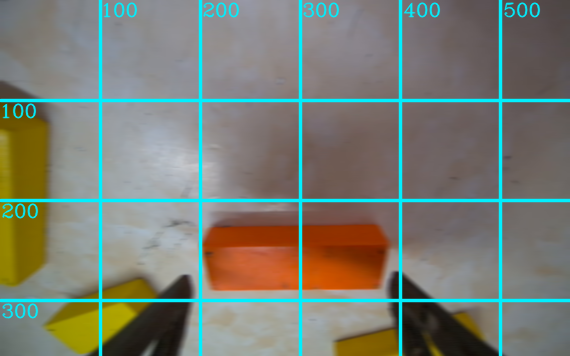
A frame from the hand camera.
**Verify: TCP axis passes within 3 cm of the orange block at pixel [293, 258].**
Yes

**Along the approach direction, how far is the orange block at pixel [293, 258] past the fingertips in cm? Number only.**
0.7

